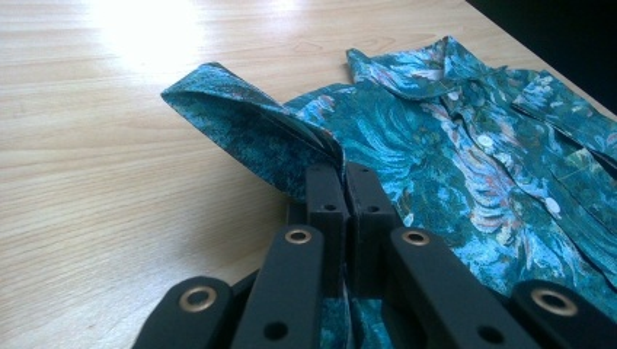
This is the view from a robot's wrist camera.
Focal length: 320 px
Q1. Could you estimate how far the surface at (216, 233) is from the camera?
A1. 6.4 in

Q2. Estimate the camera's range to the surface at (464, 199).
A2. 8.4 in

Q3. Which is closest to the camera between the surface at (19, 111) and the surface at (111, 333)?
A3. The surface at (111, 333)

